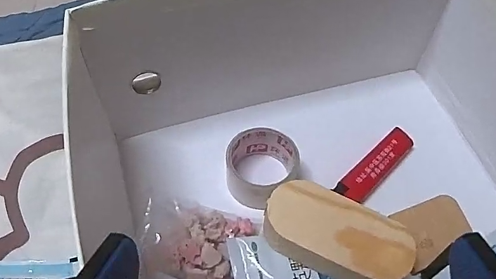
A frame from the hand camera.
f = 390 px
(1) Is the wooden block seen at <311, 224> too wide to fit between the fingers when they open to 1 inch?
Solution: Yep
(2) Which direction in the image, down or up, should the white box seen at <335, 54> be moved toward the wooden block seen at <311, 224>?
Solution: Down
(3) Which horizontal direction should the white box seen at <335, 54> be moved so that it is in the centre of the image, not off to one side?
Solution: Left
